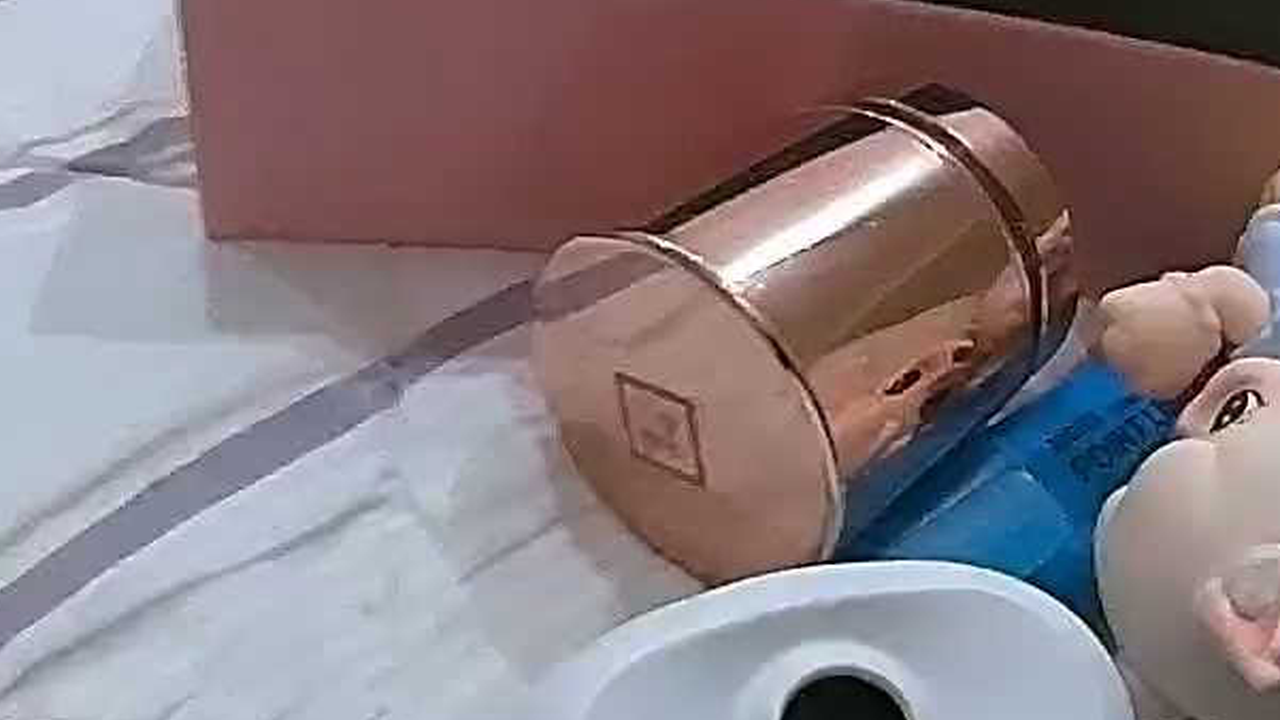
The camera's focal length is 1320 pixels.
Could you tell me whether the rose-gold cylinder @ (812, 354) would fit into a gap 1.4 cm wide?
Nope.

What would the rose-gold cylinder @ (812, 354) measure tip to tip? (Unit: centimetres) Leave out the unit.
6.4

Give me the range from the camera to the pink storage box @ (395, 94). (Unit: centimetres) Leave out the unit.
16.2

